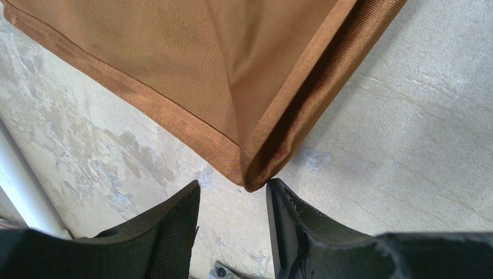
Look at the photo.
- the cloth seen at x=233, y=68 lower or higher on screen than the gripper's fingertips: Higher.
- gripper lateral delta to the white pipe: Left: 25.5 cm.
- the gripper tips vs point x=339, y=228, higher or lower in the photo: Higher.
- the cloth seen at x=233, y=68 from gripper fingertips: 6.6 cm.
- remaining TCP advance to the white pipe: 7.4 cm.
